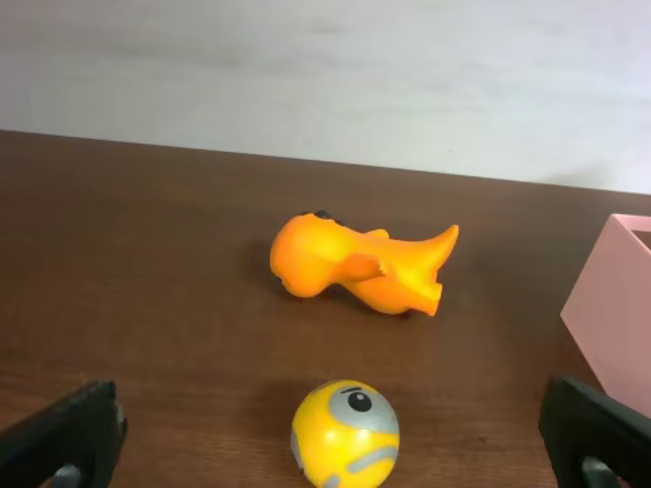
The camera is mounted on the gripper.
If objects were handed over in order from the top of the image to the bottom, which of the yellow ball or the orange toy would be handed over last?
Answer: the yellow ball
If this image loads line by line from the bottom up, which of the orange toy or the yellow ball appears on screen first?
Answer: the yellow ball
